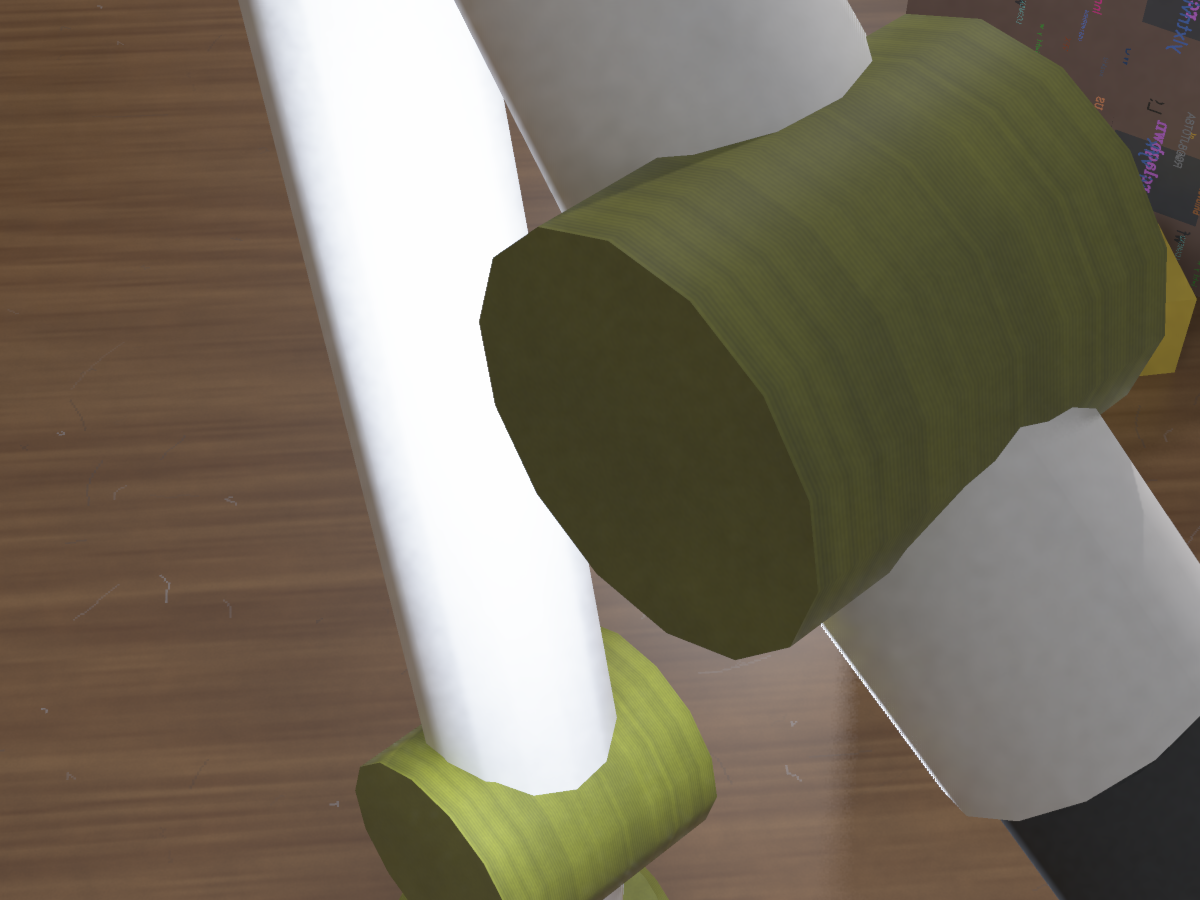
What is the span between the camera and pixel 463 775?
56.4cm

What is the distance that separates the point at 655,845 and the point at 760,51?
1.076 feet

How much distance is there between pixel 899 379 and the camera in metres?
0.282

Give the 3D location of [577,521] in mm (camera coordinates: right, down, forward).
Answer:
(-3, 10, 322)

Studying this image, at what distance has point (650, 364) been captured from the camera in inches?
11.26

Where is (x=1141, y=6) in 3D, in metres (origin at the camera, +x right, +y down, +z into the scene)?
(0.195, -0.160, 0.823)

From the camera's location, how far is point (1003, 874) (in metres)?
0.712

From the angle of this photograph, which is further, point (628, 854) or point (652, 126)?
point (628, 854)

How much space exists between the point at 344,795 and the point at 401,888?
0.120m

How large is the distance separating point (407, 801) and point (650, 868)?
157 millimetres

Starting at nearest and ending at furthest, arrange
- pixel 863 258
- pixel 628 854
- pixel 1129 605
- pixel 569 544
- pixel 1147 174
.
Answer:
pixel 863 258 < pixel 1129 605 < pixel 569 544 < pixel 628 854 < pixel 1147 174

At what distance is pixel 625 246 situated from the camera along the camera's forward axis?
27.9 cm

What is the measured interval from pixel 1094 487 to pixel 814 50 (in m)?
0.070

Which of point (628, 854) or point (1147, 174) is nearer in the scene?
point (628, 854)

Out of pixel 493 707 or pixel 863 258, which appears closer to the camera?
pixel 863 258

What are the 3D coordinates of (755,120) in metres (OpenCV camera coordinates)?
(0.020, -0.043, 0.297)

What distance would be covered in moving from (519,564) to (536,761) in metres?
0.061

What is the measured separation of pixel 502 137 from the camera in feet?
1.563

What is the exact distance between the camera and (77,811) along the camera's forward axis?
0.718 m

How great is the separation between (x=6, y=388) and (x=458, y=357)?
0.401 metres

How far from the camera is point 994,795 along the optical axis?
1.048 feet

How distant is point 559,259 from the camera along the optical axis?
0.290 m

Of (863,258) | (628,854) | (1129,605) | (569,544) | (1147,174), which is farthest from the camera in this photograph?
(1147,174)
